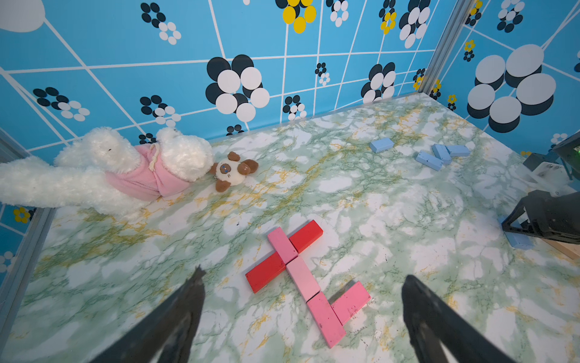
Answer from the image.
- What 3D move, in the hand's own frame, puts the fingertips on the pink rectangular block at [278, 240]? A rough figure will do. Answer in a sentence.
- Shift 0.04 m to the left, 0.19 m down and 0.22 m forward.
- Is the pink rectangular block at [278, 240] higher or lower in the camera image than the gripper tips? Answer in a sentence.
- In the camera image, the pink rectangular block at [278, 240] appears higher than the gripper tips.
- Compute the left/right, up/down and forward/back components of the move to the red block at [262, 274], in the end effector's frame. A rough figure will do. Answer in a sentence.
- The TCP reaches the red block at [262, 274] after a tool-frame translation of 0.06 m to the left, 0.21 m down and 0.17 m forward.
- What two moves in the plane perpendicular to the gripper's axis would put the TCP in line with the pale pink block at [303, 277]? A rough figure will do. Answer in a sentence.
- The alignment correction needed for the pale pink block at [303, 277] in the gripper's own frame is 0.01 m to the right and 0.21 m down.
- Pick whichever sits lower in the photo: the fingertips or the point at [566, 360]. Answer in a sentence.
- In the photo, the point at [566, 360] appears lower than the fingertips.
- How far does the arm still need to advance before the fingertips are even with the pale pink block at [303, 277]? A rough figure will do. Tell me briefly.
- 0.17 m ahead.
